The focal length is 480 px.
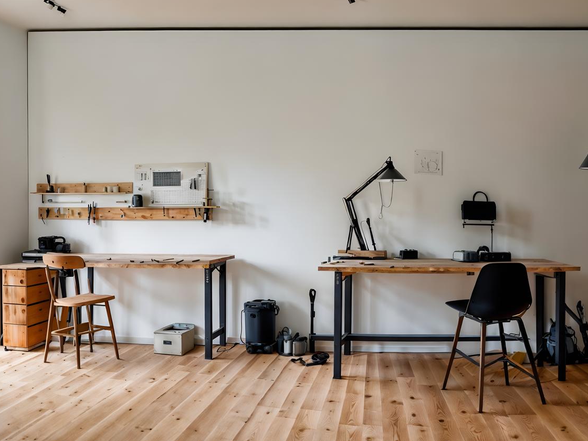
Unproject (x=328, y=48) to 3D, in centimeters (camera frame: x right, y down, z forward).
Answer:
(33, -161, 454)

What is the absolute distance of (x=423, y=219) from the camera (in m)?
4.47

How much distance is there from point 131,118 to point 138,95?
0.23 metres

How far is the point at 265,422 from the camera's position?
2.83 meters

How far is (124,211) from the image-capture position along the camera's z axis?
184 inches

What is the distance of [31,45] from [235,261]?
2.99 meters

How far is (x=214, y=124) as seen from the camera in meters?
4.62

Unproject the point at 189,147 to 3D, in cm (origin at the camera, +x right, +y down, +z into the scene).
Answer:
(-101, -71, 465)

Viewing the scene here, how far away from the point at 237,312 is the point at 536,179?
3032 mm

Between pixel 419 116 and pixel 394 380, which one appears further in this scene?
pixel 419 116

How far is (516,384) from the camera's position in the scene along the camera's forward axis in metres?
3.55

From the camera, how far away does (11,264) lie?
14.3 ft

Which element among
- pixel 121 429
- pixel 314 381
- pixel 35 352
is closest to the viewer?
pixel 121 429

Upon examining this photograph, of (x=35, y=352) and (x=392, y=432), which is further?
(x=35, y=352)

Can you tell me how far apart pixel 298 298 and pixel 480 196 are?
6.32 feet

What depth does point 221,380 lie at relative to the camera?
3.56 m

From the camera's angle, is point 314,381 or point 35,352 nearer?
point 314,381

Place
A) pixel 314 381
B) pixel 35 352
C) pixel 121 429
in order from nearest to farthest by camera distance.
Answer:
pixel 121 429, pixel 314 381, pixel 35 352

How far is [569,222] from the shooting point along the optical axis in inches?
175

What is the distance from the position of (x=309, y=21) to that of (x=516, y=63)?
195 centimetres

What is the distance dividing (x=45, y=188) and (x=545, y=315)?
491 cm

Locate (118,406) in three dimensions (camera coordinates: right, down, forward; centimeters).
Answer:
(-111, 117, 303)

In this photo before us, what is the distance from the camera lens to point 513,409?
3.08 m
